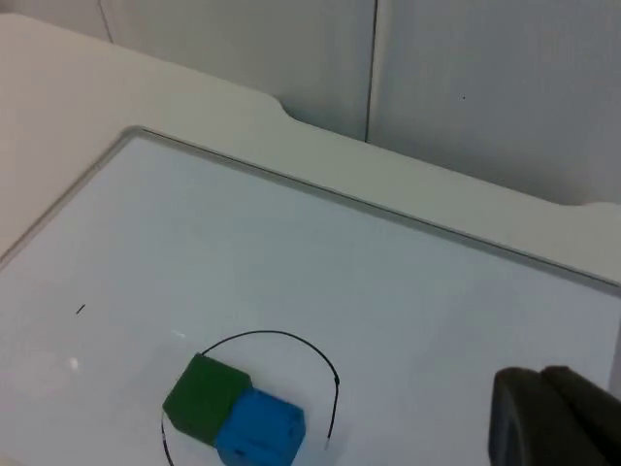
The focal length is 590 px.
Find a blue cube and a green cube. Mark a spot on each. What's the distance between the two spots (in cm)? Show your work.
Blue cube: pixel (262, 432), depth: about 43.2 cm
Green cube: pixel (208, 388), depth: about 45.6 cm
Gap across the image: about 5.1 cm
Depth gap = 45.6 - 43.2 = 2.4 cm
Total distance = sqrt(gap across the image^2 + depth gap^2) = sqrt(5.1^2 + 2.4^2) = 5.6 cm
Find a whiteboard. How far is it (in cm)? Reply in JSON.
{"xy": [186, 248], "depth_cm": 60.9}
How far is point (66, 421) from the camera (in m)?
0.497
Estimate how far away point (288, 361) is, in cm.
52.4
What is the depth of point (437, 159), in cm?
72.3
